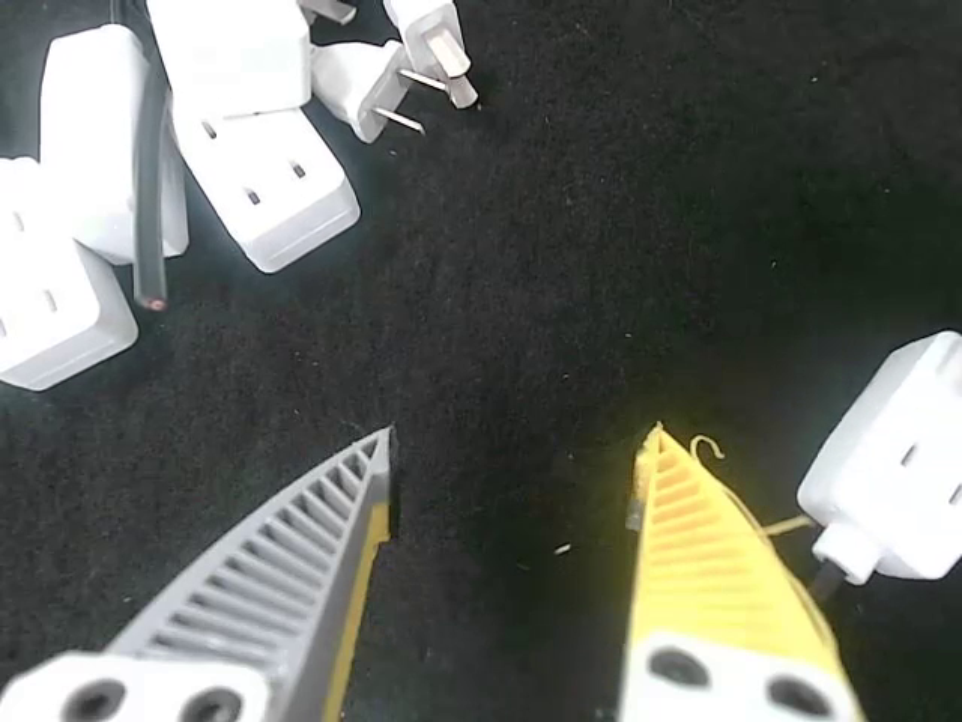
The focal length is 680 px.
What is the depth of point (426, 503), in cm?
16.0
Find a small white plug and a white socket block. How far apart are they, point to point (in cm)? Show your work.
Small white plug: at (358, 78), depth ≈ 17.4 cm
White socket block: at (235, 56), depth ≈ 15.3 cm
Gap in the image plane ≈ 2.4 cm
Depth gap = 17.4 - 15.3 = 2.1 cm
Total distance = √(gap in the image plane² + depth gap²) = √(2.4² + 2.1²) = 3.2 cm
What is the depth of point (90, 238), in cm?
15.8
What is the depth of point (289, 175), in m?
0.159
